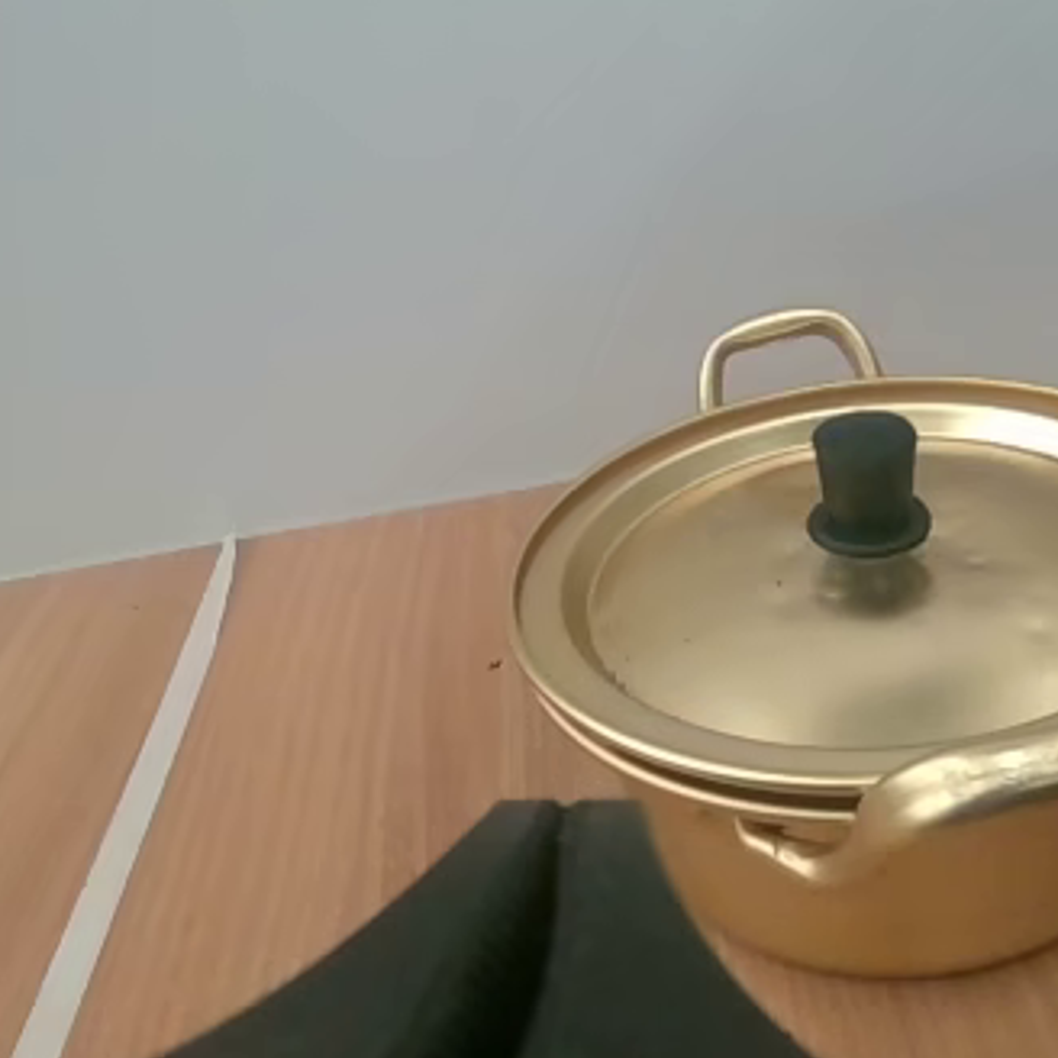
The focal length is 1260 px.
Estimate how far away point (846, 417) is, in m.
0.28
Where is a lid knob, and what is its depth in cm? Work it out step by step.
Location: (869, 517)
Edge pixels: (869, 411), (869, 556)
Size in the image = 556 - 411 = 145 px
Physical size ~ 3.2 cm
Distance from the camera = focal length * physical size / size in the image = 1260 * 3.2 / 145 = 27.8 cm
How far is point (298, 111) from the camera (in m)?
0.42
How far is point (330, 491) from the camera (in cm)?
49.2
